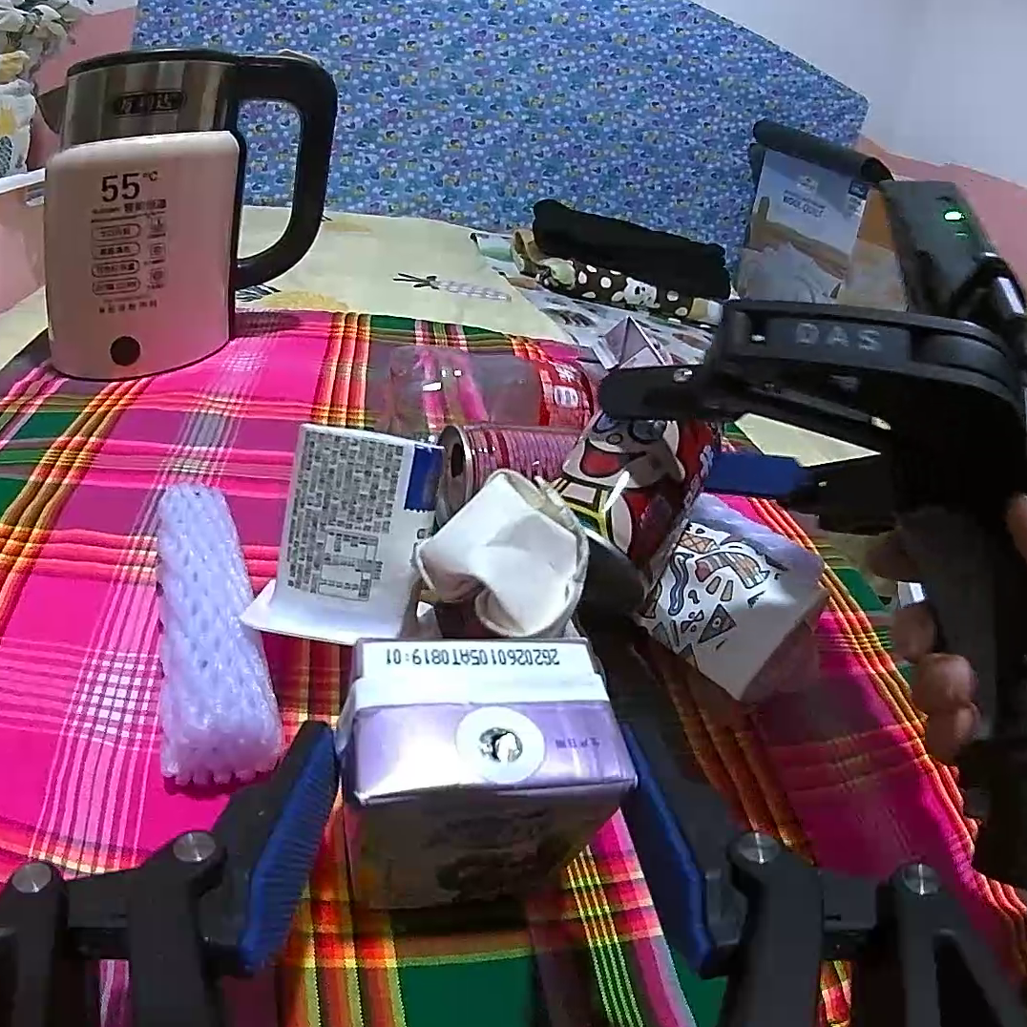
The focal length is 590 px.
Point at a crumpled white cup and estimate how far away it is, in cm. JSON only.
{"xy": [512, 562], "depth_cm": 14.2}
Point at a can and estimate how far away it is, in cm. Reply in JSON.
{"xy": [645, 486], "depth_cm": 18.0}
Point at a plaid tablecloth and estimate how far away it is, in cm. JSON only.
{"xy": [6, 591], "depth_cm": 17.5}
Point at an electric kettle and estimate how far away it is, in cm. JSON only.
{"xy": [149, 228], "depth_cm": 25.9}
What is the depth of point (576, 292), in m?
1.006
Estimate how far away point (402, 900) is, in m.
0.127
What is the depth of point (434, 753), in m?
0.098
